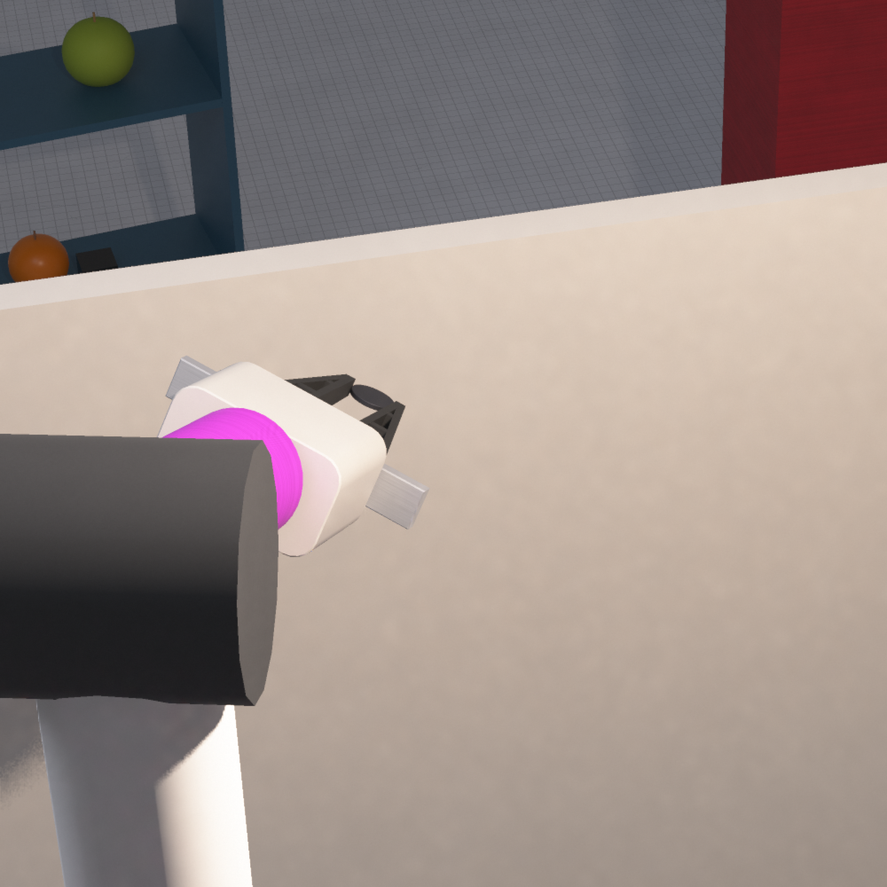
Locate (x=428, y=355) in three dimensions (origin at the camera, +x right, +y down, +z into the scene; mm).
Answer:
(-7, -39, 1259)

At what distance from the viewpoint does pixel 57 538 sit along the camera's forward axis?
0.603m

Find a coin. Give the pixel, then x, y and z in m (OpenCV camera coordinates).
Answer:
(370,396), at (-0.029, -0.018, 1.112)

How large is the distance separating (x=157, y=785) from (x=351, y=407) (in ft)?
2.078

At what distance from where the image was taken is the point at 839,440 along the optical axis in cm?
133.5

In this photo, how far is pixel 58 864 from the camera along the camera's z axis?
138.6cm

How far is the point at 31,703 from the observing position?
1325 mm

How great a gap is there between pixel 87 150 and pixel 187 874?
310.1 cm

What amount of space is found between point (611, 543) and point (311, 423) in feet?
1.197

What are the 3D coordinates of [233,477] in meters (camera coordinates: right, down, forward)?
(-0.045, 0.007, 0.609)

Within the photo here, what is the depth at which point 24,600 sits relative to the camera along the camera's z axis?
1.981 ft

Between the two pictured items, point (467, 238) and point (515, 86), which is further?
point (515, 86)

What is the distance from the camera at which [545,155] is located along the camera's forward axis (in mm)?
3644

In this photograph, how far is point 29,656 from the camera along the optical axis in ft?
2.000

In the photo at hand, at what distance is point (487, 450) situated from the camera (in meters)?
1.296

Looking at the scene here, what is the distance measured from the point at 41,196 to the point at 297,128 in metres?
0.357

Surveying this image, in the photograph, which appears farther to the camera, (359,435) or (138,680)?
(359,435)

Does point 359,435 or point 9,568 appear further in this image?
point 359,435
